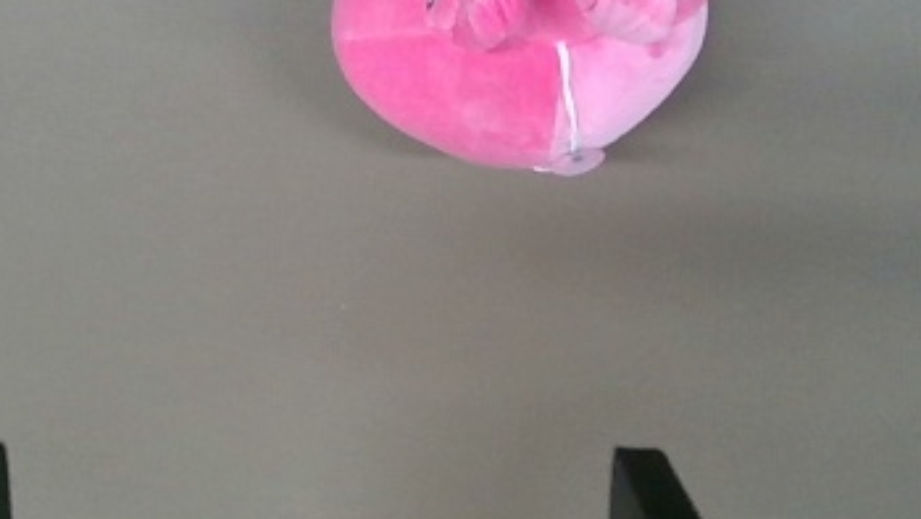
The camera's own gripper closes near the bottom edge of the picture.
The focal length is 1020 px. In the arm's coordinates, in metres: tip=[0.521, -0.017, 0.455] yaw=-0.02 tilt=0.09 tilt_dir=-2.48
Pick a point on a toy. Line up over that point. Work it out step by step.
Toy: at (514, 17)
Where the gripper would land: (409, 116)
Offset right in the image: about 0.053 m
Offset up in the image: about 0.065 m
Image right, in the arm's axes = (cos(yaw), sin(yaw)) = (cos(-0.02), sin(-0.02)) = (1.000, -0.020)
Image up, in the arm's axes = (-sin(yaw), cos(yaw)) = (0.020, 1.000)
Move = offset right * image right + offset up * image up = 0.053 * (1.000, -0.020) + 0.065 * (0.020, 1.000) = (0.054, 0.064) m
New position = tip + move = (0.521, -0.017) + (0.054, 0.064) = (0.575, 0.047) m
Length of the move = sqrt(0.054^2 + 0.064^2) = 0.084 m
Lined up already (within 0.02 m)? 0.084 >= 0.02, so no
